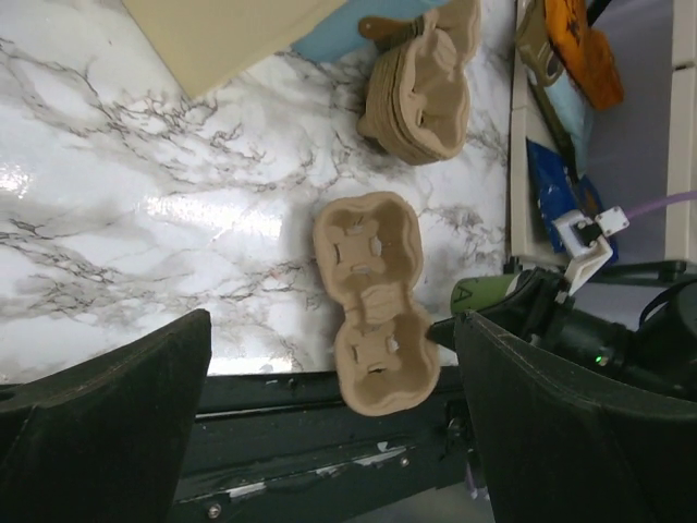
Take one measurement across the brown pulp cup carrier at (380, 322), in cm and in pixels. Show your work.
Physical size ≈ 21.3 cm
Endpoints: (360, 198), (395, 411)
Size in pixels = sqrt((395 - 360)^2 + (411 - 198)^2) = 216 px
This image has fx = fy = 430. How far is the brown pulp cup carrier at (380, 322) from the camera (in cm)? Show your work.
Distance from the camera = focal length * physical size / size in pixels = 430 * 21.3 / 216 = 42.4 cm
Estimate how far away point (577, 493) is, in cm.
7.1
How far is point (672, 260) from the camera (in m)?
0.50
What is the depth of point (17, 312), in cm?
27.2
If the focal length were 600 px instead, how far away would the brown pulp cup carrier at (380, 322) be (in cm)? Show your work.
Distance from the camera = focal length * physical size / size in pixels = 600 * 21.3 / 216 = 59.2 cm
